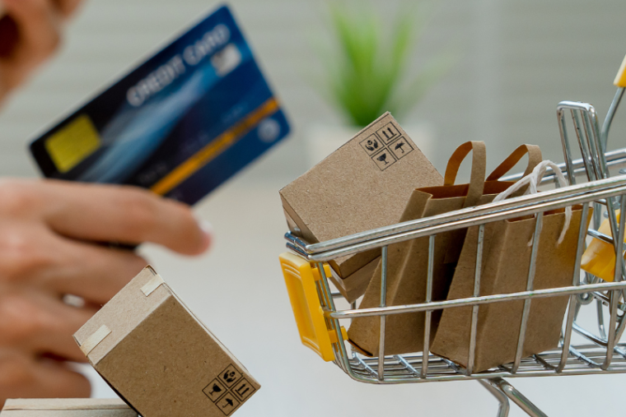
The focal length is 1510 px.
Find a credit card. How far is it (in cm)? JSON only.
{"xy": [173, 119], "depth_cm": 49.3}
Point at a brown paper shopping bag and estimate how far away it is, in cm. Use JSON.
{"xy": [418, 251], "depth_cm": 36.2}
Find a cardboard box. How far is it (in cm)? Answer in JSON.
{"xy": [165, 361], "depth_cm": 36.5}
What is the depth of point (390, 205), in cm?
37.6
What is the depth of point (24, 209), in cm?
48.2
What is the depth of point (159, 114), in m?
0.491
